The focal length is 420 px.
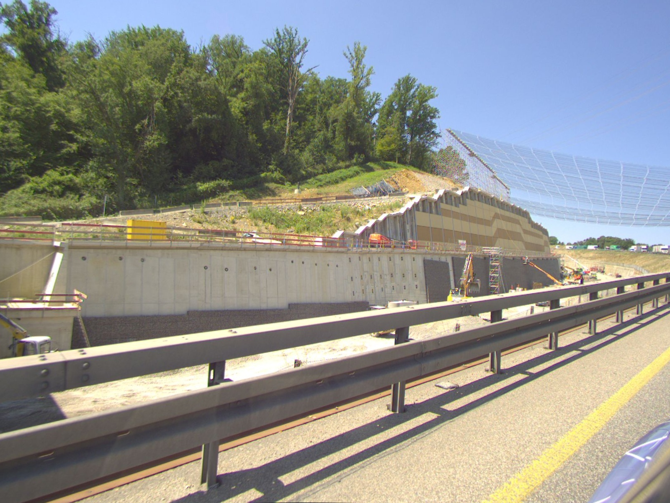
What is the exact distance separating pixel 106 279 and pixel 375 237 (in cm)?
3753

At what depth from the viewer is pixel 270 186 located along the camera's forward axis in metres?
74.8

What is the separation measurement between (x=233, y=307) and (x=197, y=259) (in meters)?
5.30

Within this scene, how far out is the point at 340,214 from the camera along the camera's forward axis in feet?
207

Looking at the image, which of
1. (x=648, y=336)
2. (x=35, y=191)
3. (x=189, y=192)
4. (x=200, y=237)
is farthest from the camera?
(x=189, y=192)

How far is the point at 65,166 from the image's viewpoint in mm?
59226

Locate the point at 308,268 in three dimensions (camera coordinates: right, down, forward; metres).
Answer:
(-2.78, 1.75, 43.97)

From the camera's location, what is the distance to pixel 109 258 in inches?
1157

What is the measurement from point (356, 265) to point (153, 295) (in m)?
25.4

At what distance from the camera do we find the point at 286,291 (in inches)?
1624

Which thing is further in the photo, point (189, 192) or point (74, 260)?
point (189, 192)

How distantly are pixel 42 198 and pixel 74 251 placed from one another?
29672mm

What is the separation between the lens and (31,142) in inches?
2158

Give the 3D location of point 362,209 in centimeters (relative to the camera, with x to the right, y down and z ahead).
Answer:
(432, -627, 6553)

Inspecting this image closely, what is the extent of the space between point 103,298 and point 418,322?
29.7 meters

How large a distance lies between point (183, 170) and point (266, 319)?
156ft

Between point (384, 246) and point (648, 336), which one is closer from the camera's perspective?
point (648, 336)

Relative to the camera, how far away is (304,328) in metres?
40.6

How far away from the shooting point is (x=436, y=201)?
77788 mm

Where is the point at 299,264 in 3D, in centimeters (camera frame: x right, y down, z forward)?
(-375, 132, 4299)

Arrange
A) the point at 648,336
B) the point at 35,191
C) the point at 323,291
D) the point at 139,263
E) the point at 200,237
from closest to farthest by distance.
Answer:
the point at 648,336
the point at 139,263
the point at 200,237
the point at 323,291
the point at 35,191

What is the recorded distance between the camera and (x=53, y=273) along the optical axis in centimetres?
2676

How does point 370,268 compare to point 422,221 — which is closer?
point 370,268
